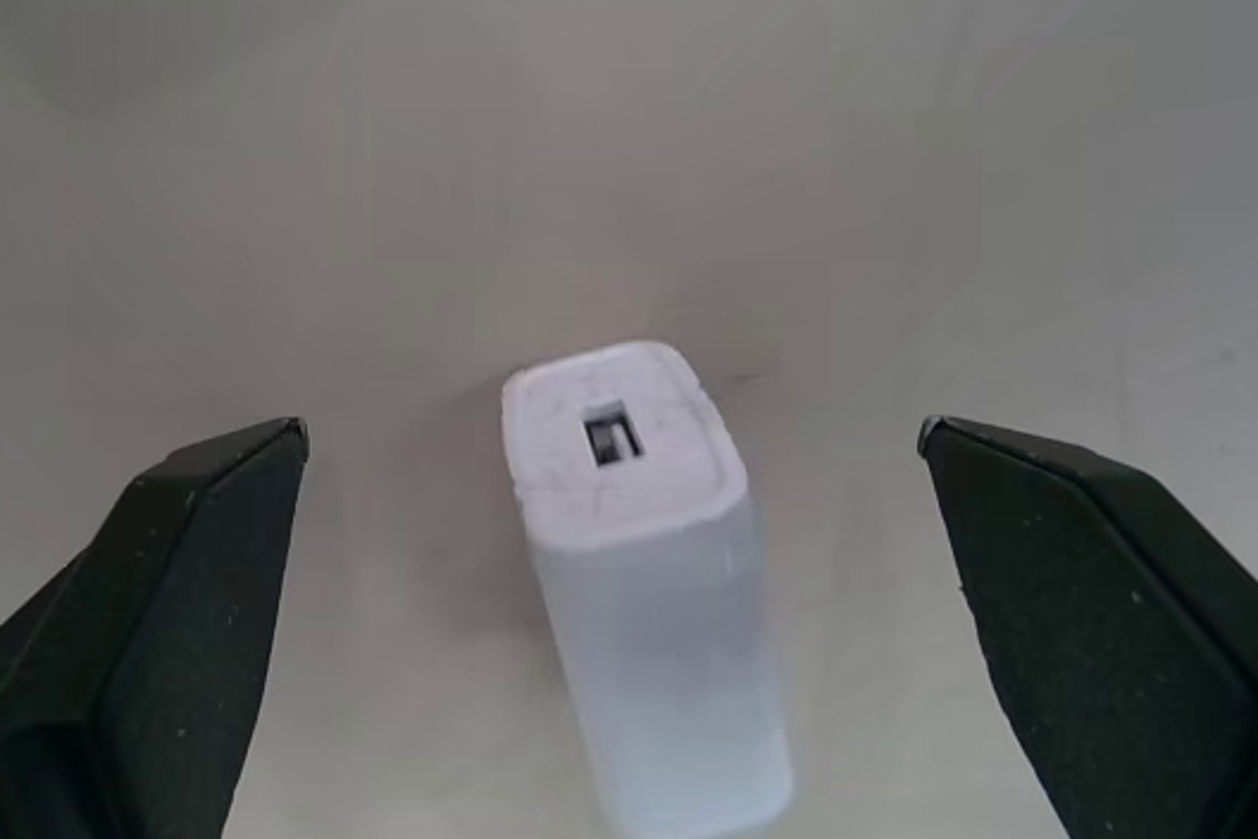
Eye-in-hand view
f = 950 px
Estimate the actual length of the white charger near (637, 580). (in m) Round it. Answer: Maybe 0.05 m.
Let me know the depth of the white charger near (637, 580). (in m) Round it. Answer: Depth: 0.09 m.
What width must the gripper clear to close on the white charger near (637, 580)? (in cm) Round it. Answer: Close to 2 cm.
